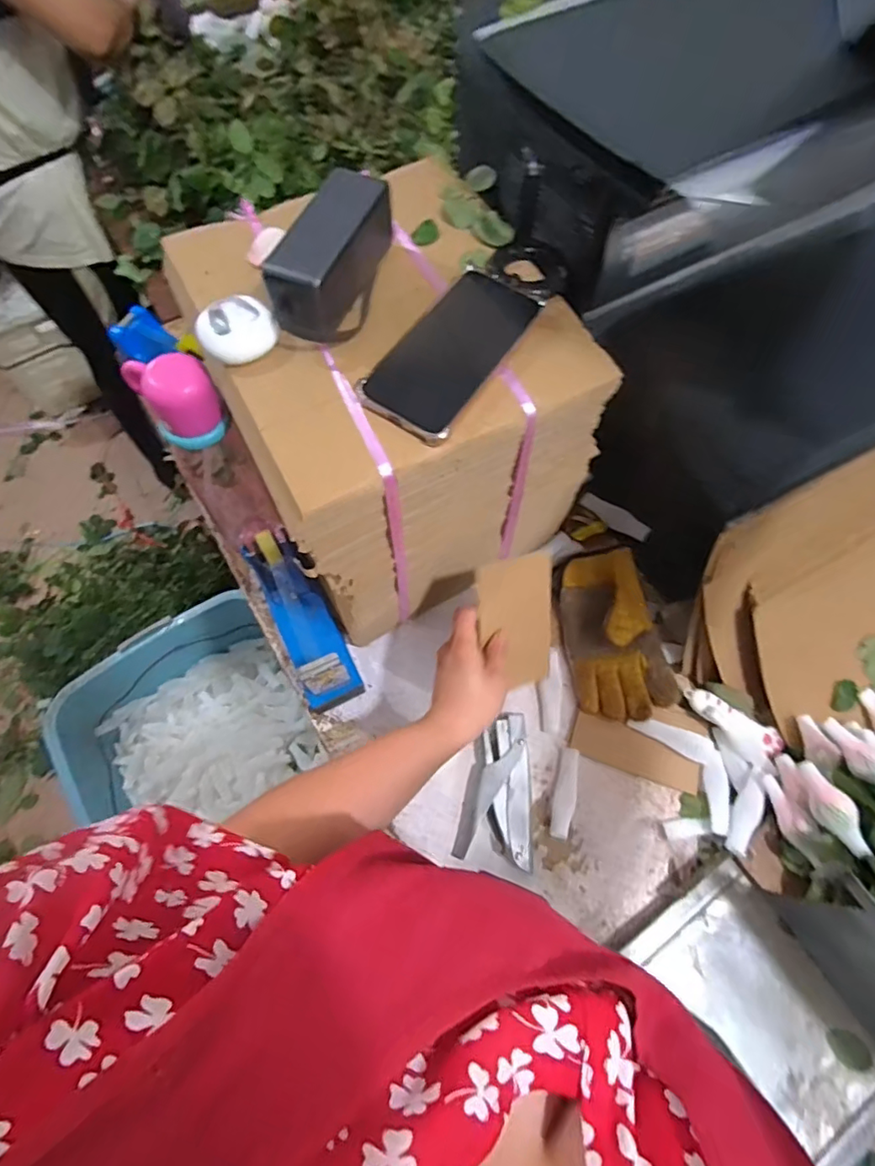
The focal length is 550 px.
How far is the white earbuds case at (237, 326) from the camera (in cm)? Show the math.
Endpoints: (194, 331), (279, 331)
True span ≈ 6.6 cm
Span in the image = 279 − 194 = 85 px
Distance = focal length × true span ÷ span in the image = 550 × 6.6 ÷ 85 = 42.7 cm
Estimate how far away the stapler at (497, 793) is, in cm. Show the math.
Endpoints: (496, 719), (466, 858)
True span ≈ 15.0 cm
Span in the image = √((496 − 466)² + (858 − 719)²) = 142 px
Distance = focal length × true span ÷ span in the image = 550 × 15.0 ÷ 142 = 58.1 cm
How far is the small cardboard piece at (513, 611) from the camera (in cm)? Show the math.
Endpoints: (513, 559), (513, 690)
True span ≈ 12.5 cm
Span in the image = 690 − 559 = 131 px
Distance = focal length × true span ÷ span in the image = 550 × 12.5 ÷ 131 = 52.5 cm
